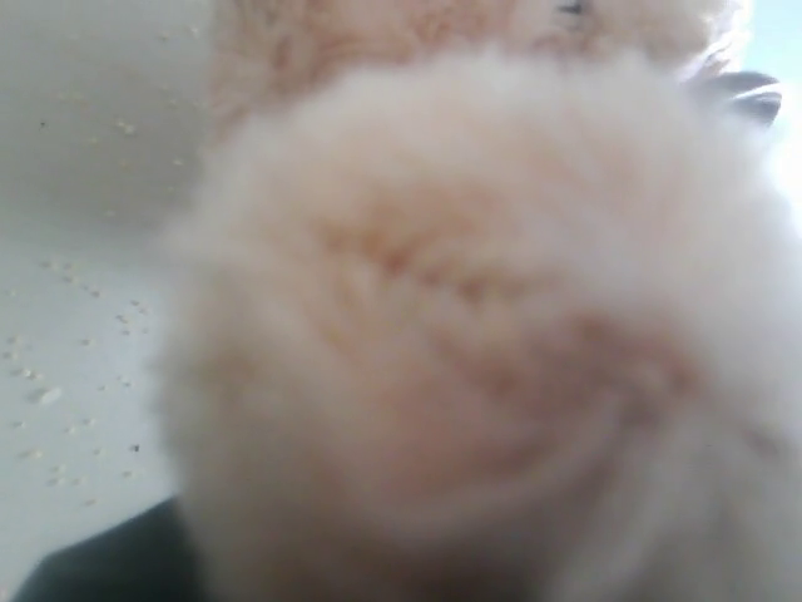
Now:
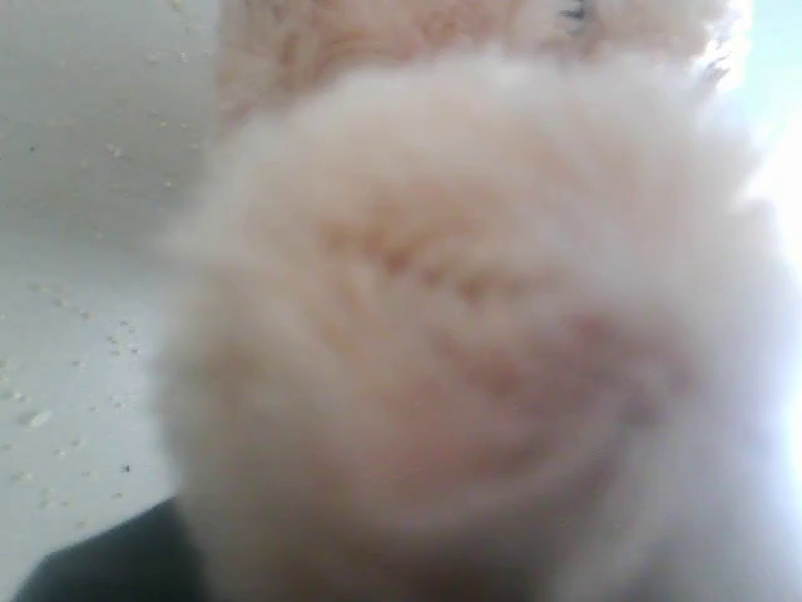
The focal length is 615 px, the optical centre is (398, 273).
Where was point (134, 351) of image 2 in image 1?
[144, 331]
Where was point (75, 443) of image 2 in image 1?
[85, 421]
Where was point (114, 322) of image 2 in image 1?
[124, 302]
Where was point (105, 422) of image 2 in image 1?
[115, 401]
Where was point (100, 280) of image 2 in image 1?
[110, 258]
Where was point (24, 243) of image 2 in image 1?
[34, 220]
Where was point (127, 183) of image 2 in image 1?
[137, 161]
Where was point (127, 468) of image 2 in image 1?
[136, 448]
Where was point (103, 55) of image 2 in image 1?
[113, 30]
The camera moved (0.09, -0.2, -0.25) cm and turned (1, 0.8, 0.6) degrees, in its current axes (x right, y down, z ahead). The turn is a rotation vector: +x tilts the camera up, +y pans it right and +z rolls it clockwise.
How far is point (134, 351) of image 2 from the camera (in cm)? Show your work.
Same point in image 1: (144, 331)
Lens distortion: small
With the camera's turn undone = (144, 331) rotated by (-1, -0.8, -0.6) degrees = (134, 345)
Parallax in y = 345 − 351 = -6 px, too small to triangulate
Estimated depth ≈ 18.5 cm
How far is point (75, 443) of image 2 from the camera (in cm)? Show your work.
Same point in image 1: (85, 421)
Lens distortion: small
With the camera's turn undone = (85, 421) rotated by (-1, -0.8, -0.6) degrees = (74, 437)
Parallax in y = 437 − 443 = -6 px, too small to triangulate
Estimated depth ≈ 17.0 cm
